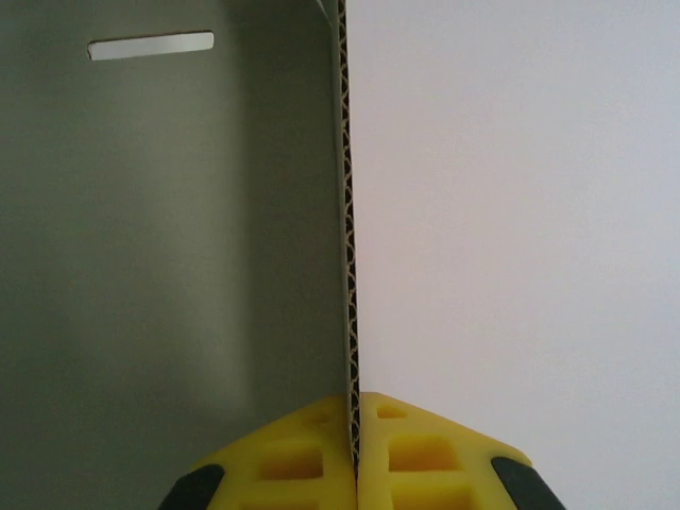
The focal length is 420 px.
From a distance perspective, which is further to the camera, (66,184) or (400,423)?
(66,184)

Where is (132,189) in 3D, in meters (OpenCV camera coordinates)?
(-0.063, -0.019, 0.123)

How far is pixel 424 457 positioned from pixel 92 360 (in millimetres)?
104

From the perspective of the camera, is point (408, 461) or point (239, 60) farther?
point (239, 60)

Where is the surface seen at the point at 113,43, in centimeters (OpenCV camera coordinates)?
(-7.0, -6.5, 12.6)

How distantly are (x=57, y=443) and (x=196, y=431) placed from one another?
1.69 inches

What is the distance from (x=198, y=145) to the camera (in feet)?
0.40

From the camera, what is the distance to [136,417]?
0.12m

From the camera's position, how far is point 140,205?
123 mm

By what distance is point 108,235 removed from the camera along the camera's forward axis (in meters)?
0.12

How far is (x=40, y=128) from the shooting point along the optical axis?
0.410 feet

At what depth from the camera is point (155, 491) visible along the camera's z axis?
0.406 feet

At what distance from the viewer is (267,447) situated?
70 millimetres

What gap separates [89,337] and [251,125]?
0.08 metres

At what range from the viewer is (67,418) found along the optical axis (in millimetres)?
125

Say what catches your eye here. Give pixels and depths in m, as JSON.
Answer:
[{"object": "paper box", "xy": [159, 266], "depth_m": 0.124}]

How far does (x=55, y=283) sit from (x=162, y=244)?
0.04 m
